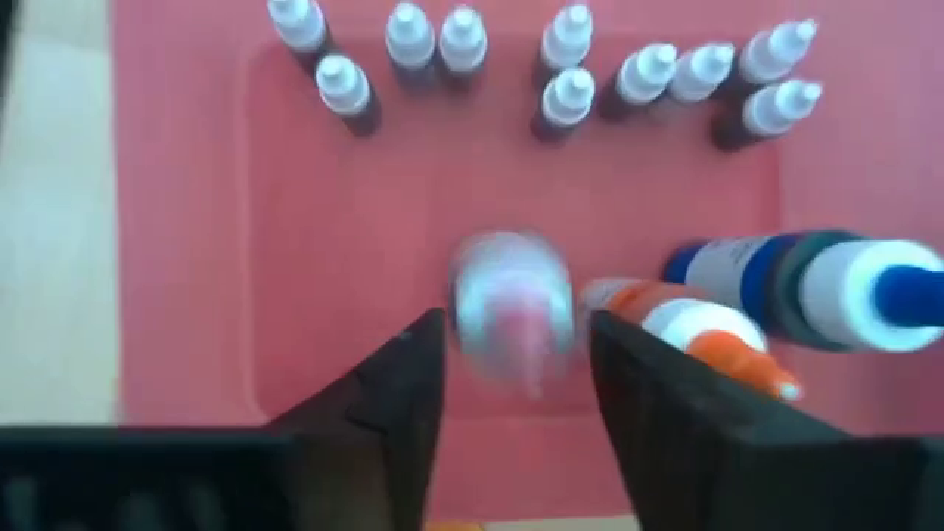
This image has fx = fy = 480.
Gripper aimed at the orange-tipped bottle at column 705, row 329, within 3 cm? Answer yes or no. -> No.
